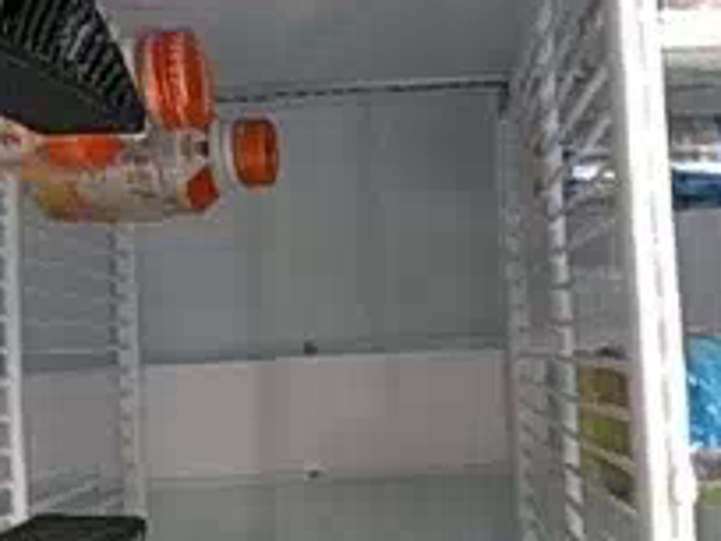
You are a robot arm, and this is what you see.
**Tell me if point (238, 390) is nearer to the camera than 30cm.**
No.

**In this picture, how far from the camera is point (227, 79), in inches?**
Roughly 21.1in.

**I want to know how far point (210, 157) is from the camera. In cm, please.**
Maybe 41.9cm.

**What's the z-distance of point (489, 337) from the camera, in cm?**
That's 55.7cm.

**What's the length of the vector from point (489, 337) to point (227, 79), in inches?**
About 10.1in.

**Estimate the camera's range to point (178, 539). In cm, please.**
I'd estimate 56.7cm.

